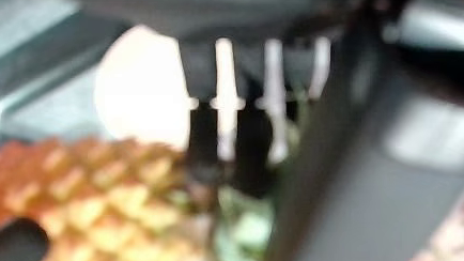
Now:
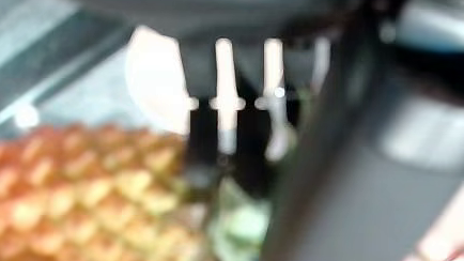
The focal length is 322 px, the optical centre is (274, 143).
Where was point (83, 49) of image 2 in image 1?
[53, 66]
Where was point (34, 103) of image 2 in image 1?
out of view
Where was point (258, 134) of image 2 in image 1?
moved
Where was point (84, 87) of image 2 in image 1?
[52, 102]
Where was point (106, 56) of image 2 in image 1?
[76, 73]
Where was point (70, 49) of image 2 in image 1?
[39, 65]
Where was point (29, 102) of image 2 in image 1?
out of view
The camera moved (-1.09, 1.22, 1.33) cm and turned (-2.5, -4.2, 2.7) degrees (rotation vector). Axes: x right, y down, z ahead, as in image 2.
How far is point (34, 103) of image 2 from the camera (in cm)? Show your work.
In image 1: out of view, so can't triangulate
Depth ≈ 34.4 cm
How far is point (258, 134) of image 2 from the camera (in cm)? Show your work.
In image 1: it moved, so can't triangulate
Depth ≈ 16.3 cm
